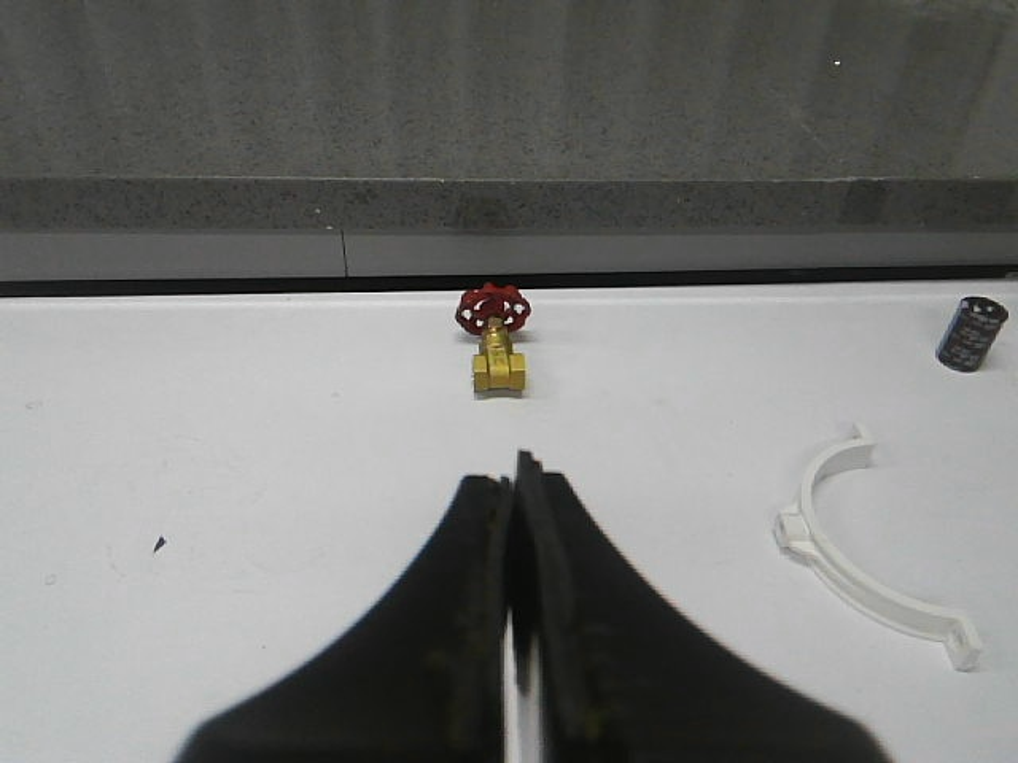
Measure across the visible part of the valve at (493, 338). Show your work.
Physical span ~ 7.1 cm
Opposite edges: (493, 285), (493, 388)
Span in the image = 388 - 285 = 103 px
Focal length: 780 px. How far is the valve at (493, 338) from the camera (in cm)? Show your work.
Distance from the camera = focal length * physical span / span in the image = 780 * 7.1 / 103 = 53.8 cm
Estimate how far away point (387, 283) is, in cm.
60.8
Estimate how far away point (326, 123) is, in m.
0.599
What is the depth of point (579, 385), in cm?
52.3
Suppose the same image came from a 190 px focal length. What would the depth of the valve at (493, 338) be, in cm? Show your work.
Distance from the camera = focal length * physical span / span in the image = 190 * 7.1 / 103 = 13.1 cm
